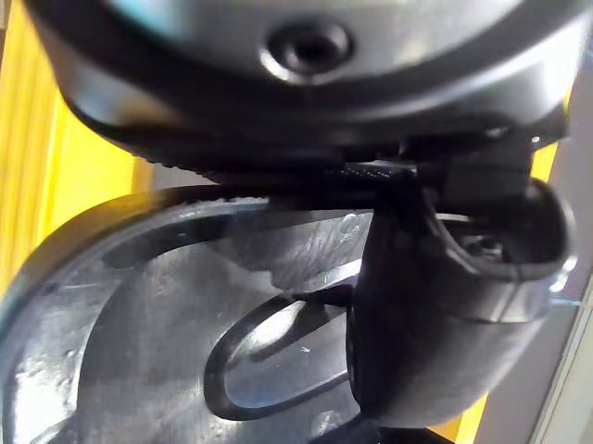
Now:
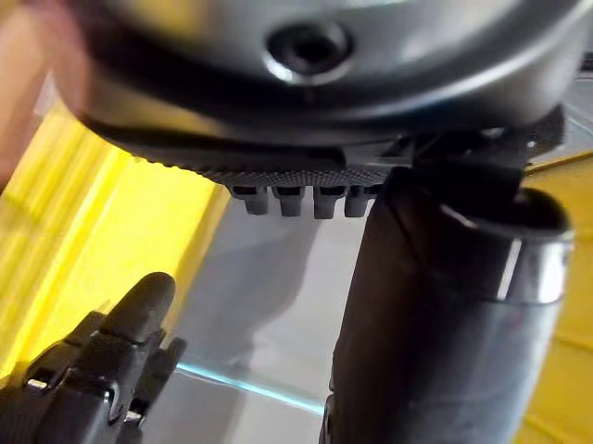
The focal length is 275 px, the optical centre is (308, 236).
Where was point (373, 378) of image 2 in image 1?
on the gripper
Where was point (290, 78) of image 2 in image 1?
moved
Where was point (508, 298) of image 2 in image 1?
moved
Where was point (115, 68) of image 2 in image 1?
on the gripper
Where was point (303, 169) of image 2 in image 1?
on the gripper
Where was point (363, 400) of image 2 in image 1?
on the gripper
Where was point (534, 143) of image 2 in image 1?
on the gripper
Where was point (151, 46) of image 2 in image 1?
on the gripper
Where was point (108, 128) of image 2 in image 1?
on the gripper
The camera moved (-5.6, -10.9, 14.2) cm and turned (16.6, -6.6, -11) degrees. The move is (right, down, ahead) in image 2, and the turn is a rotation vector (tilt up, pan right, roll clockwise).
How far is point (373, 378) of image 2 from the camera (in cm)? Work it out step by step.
Same point in image 1: it moves with the camera, so can't triangulate
Depth ≈ 6.0 cm
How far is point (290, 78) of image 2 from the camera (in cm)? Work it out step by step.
Same point in image 1: it moved, so can't triangulate
Depth ≈ 4.9 cm
